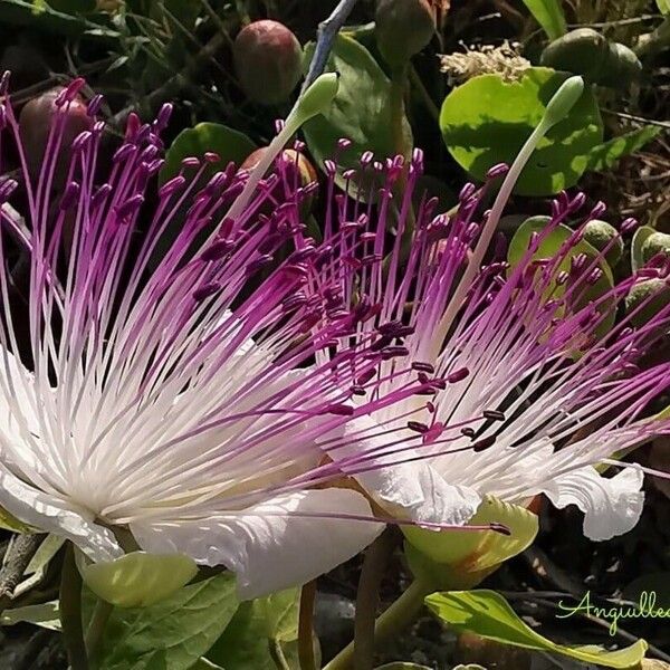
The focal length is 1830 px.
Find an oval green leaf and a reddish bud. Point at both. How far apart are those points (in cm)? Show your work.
Oval green leaf: pixel (355, 109), depth ≈ 26.0 cm
Reddish bud: pixel (41, 128), depth ≈ 25.3 cm
Difference across the image ≈ 4.4 cm
Depth difference = 26.0 - 25.3 = 0.7 cm
Straight-line distance = √(difference across the image² + depth difference²) = √(4.4² + 0.7²) = 4.5 cm
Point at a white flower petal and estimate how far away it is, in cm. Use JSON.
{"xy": [269, 538], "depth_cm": 19.6}
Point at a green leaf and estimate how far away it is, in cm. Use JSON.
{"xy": [515, 630], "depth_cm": 21.0}
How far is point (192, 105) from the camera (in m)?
0.28
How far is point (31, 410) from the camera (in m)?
0.21
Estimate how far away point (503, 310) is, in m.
0.22
